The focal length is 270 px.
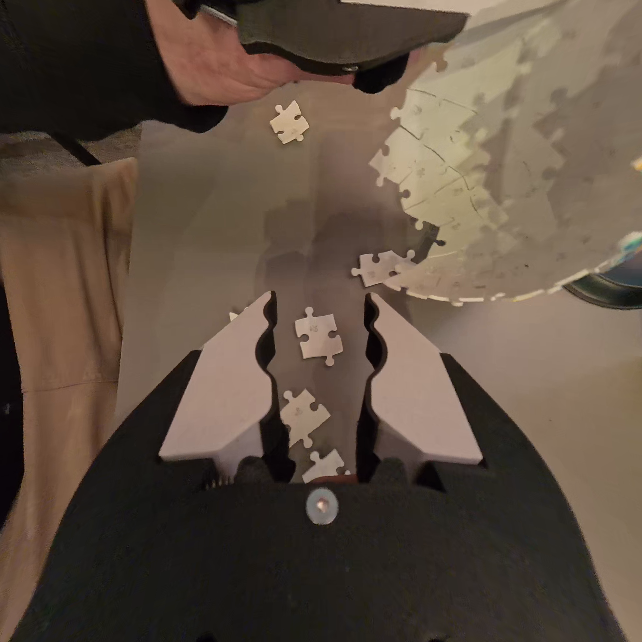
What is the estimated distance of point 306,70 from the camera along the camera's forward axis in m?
0.098

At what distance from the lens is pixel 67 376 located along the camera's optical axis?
20.0 cm

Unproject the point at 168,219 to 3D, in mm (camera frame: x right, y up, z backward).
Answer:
(-120, 80, -212)

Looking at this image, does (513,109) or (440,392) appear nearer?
(440,392)

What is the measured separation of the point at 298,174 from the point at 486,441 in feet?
0.700

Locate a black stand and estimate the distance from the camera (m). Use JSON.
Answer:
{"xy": [604, 295], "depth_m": 0.168}

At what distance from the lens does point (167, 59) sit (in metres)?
0.126

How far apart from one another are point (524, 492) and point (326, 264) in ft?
0.534

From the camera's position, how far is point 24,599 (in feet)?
0.557

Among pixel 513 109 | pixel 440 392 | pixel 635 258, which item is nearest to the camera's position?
pixel 440 392

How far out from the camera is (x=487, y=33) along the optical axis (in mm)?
123

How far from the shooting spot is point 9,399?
191 millimetres

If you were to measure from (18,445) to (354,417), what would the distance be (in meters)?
0.236

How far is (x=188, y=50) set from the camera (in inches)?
4.61

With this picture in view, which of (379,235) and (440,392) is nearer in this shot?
(440,392)

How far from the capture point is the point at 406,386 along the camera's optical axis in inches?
3.13

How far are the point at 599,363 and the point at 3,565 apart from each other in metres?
0.394

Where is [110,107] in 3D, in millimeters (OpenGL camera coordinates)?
(-120, 122, -154)
